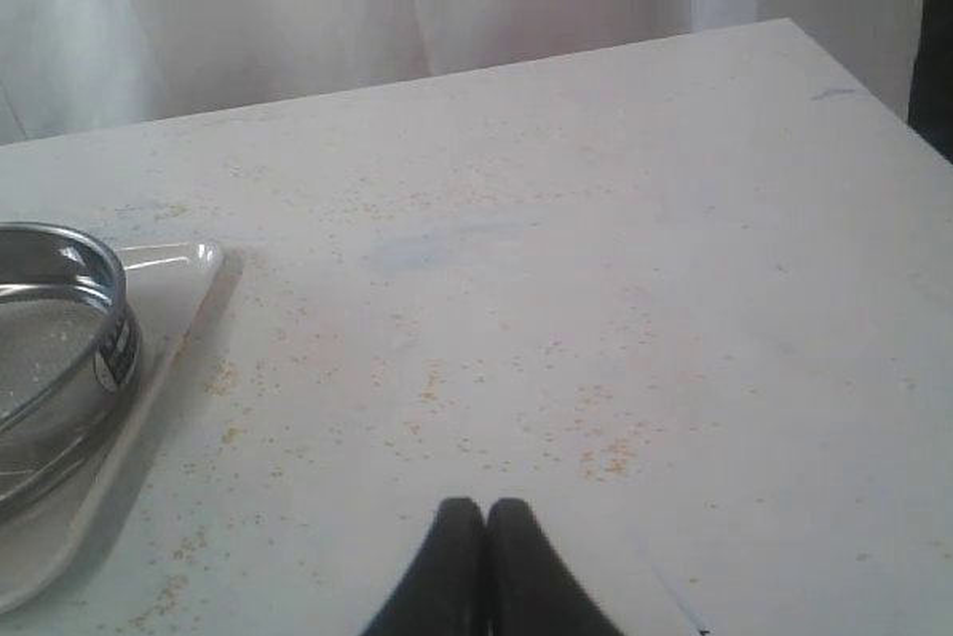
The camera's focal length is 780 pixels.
gripper advance to level with the sieve at (48, 320) (millimeters): 327
TCP to the white tray at (10, 563) along tool axis (millimeters): 174
hand lateral shift for the sieve at (48, 320) (millimeters): 235 left
the white tray at (10, 563) sideways correction (millimeters): 187 left
